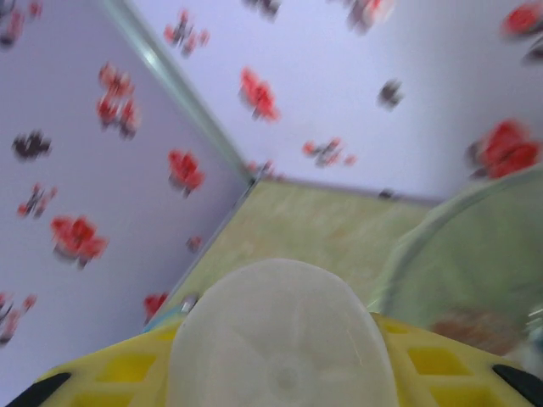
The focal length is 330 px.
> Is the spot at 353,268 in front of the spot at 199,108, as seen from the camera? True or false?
True
